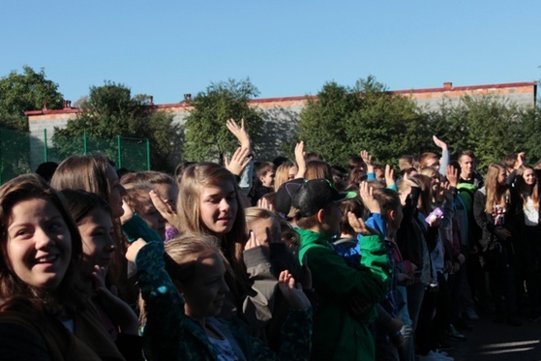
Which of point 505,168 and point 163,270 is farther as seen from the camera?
point 505,168

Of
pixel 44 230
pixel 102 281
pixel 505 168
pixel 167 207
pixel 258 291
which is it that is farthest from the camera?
pixel 505 168

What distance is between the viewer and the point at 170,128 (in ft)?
152

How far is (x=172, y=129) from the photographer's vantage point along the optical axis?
1826 inches

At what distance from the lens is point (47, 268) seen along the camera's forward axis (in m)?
2.02

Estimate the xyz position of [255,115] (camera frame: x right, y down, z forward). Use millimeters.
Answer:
(-967, -4033, 44414)

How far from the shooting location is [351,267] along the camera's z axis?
4286 millimetres

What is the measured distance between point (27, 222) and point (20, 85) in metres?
78.5

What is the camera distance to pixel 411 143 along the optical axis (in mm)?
40171

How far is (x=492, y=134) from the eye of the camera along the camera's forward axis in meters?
39.0

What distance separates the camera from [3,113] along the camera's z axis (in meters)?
74.5

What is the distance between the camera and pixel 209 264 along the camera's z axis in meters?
2.77

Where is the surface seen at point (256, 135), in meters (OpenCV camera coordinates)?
(-0.85, -2.85, 44.75)

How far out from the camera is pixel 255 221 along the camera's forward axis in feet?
12.4

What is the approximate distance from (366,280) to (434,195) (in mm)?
4539

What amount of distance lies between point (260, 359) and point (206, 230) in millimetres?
739

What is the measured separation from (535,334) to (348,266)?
6051mm

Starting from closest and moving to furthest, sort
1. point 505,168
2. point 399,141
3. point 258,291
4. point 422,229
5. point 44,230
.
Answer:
1. point 44,230
2. point 258,291
3. point 422,229
4. point 505,168
5. point 399,141

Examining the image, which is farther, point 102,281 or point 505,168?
point 505,168

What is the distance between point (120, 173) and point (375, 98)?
3748 centimetres

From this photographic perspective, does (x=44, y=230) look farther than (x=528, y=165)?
No

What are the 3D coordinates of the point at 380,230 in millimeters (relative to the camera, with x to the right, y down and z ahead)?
(823, 376, 5360)

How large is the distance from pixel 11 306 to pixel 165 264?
964 millimetres
